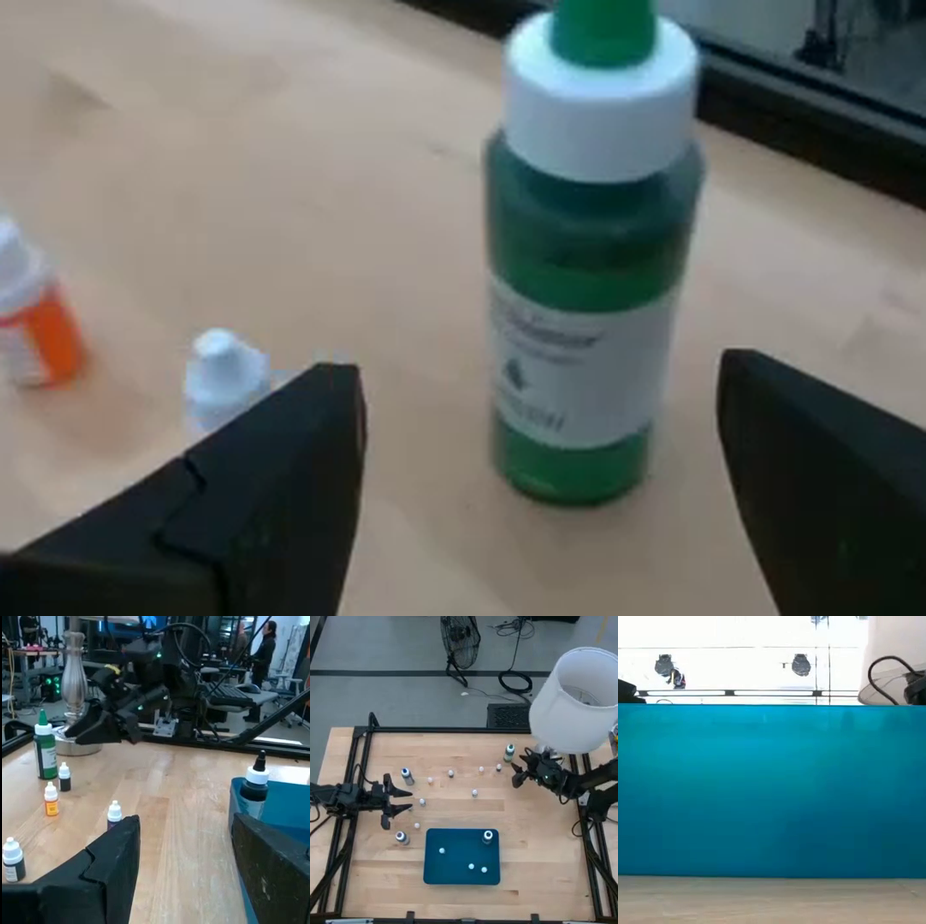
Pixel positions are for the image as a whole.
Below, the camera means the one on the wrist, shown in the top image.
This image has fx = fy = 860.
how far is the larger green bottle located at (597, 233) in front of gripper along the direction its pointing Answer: Roughly 1.0 inches ahead of the tips.
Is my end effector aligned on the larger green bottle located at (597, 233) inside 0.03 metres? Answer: yes
